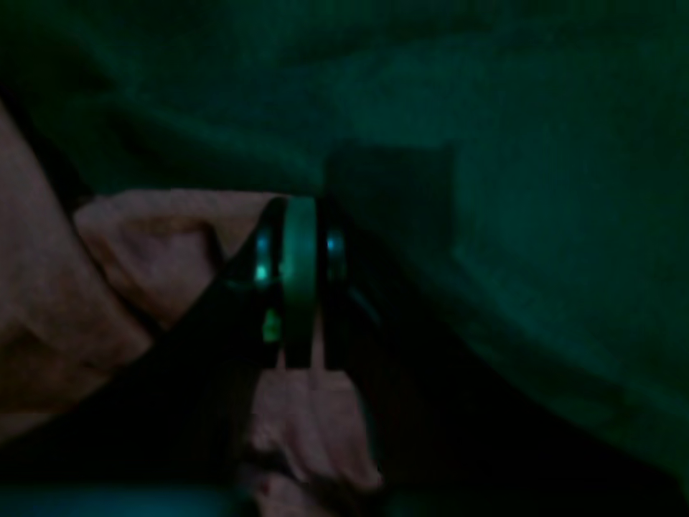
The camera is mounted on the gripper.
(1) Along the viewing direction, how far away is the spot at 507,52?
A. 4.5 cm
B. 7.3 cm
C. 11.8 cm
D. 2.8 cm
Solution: C
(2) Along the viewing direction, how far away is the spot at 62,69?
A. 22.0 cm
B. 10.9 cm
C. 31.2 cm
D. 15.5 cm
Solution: B
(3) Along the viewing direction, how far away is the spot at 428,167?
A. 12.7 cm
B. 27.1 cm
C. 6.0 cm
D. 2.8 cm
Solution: A
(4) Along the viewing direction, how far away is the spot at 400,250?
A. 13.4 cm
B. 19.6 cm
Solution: A
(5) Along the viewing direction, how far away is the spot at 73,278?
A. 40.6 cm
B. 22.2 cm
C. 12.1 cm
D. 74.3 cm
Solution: C
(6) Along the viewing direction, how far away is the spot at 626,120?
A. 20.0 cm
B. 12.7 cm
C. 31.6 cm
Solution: B
